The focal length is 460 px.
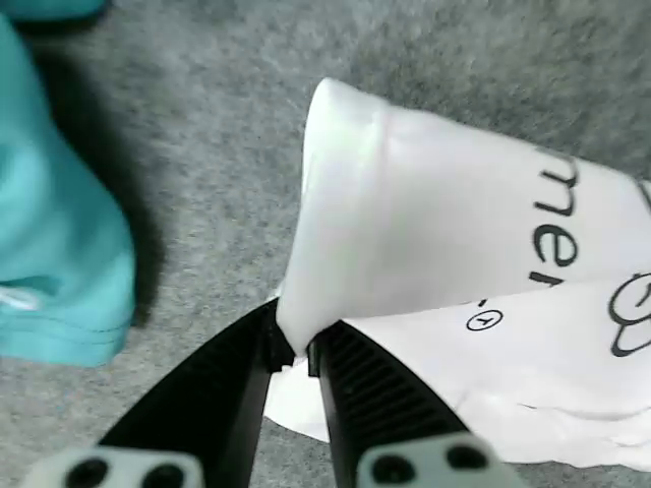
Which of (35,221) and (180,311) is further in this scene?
(180,311)

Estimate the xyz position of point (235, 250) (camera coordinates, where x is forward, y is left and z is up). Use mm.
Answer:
(168, 28, -4)

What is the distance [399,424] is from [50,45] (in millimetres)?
136

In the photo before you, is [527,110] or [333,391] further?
[527,110]

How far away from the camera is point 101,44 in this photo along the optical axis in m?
0.133

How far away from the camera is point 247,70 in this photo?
0.136 meters

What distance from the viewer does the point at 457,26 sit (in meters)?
0.130

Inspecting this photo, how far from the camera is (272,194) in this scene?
0.513 ft

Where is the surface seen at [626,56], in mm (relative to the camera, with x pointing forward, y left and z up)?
(134, -91, 53)

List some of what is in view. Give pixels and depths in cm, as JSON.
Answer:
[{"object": "teal shirt", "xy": [56, 202], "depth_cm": 11.6}]

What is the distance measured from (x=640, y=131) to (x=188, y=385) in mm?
153

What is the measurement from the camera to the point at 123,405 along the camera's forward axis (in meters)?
0.210

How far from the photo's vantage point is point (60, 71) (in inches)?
5.37

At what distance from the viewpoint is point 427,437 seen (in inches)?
3.18

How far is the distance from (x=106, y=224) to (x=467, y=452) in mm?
111

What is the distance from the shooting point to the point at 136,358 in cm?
19.5

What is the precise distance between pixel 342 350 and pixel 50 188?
8.1 centimetres

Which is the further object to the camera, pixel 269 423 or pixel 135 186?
pixel 269 423
